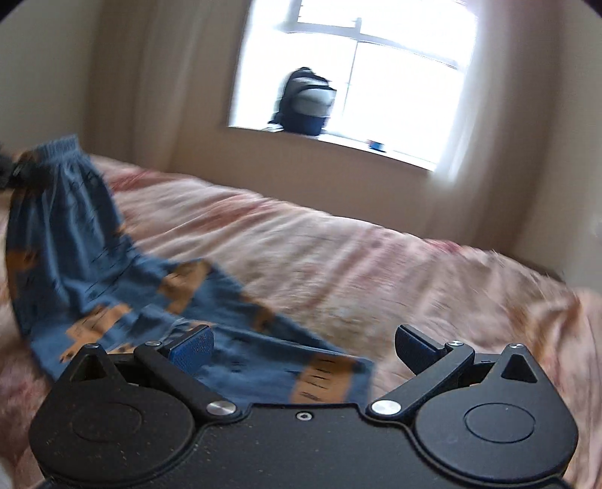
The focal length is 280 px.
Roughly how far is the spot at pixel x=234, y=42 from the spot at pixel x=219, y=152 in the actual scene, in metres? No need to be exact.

roughly 0.75 metres

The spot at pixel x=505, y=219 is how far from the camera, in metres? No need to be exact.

Estimated at 1.29 metres.

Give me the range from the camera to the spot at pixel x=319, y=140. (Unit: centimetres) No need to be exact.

Maybe 152 centimetres.

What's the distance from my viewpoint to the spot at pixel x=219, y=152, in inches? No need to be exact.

I'd estimate 65 inches.

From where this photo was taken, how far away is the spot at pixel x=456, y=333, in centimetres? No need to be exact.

I'd say 29 centimetres.

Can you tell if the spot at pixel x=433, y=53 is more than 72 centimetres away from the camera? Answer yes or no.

yes

